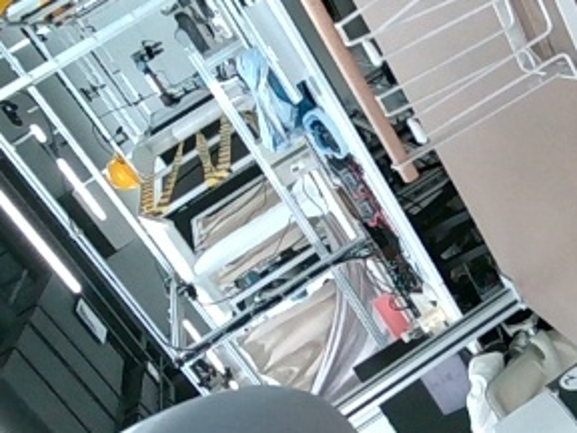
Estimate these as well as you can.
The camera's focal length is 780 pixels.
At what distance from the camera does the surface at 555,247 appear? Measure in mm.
1182

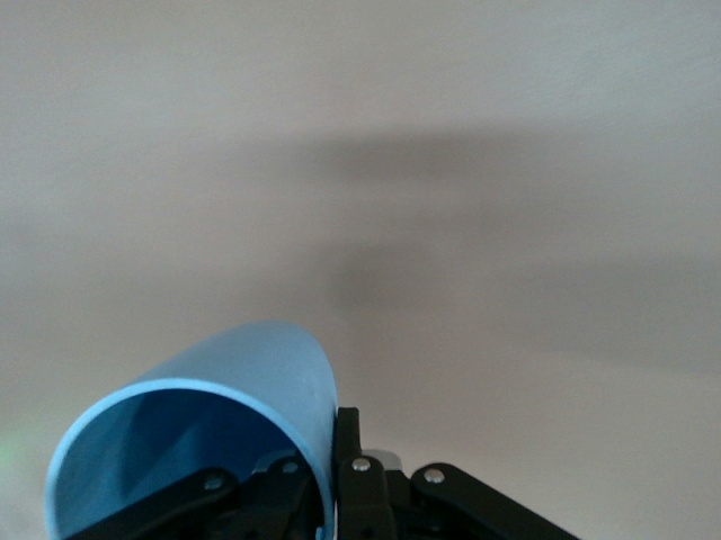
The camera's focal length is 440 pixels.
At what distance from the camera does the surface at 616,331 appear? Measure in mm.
292

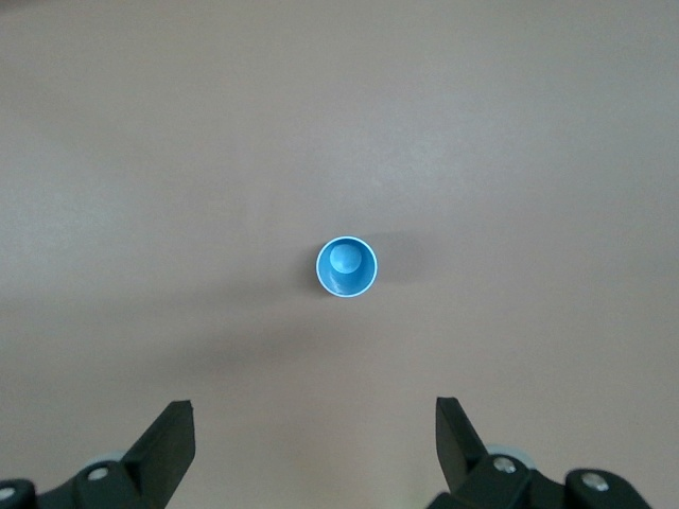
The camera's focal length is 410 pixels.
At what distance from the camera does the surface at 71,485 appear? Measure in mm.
101

